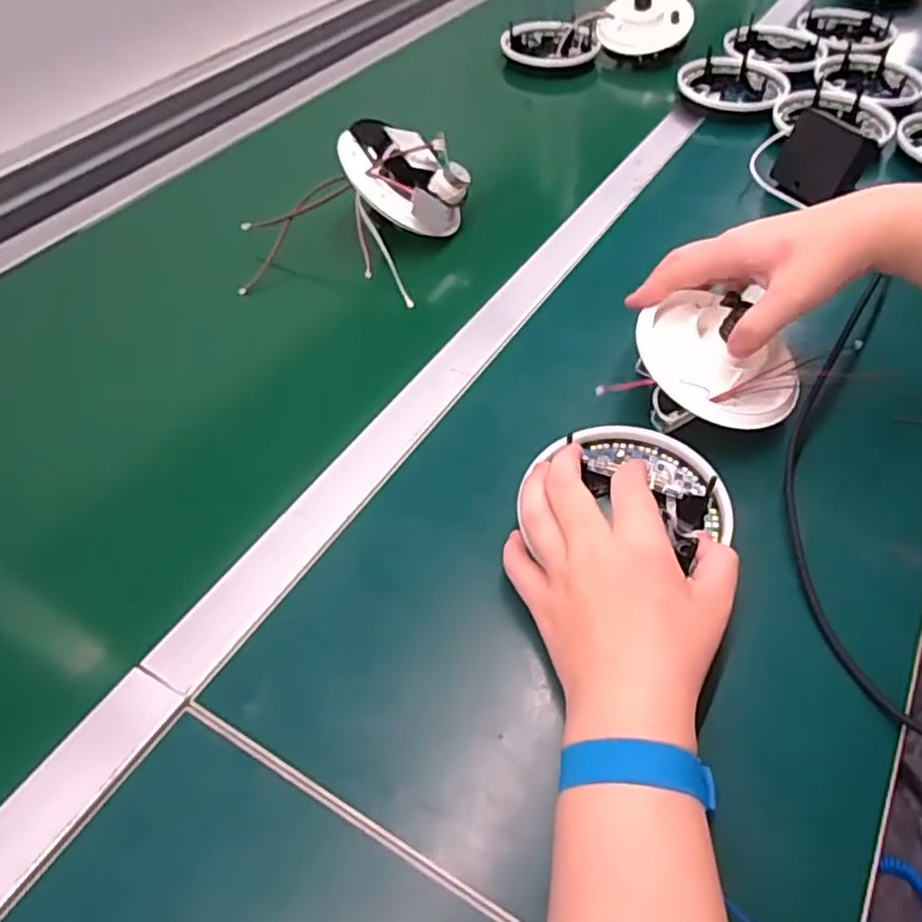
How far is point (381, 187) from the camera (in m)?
0.555
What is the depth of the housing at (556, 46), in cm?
91.5
